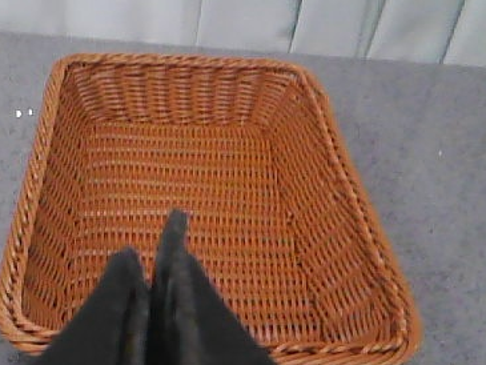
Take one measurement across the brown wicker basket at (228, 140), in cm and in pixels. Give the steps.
Real size ≈ 24.3 cm
Opposite edges: (19, 197), (377, 221)
Size in the image = sqrt((377 - 19)^2 + (221 - 197)^2) = 359 px
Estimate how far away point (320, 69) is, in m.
0.767
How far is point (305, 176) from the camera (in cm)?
52.9
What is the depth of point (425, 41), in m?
0.798
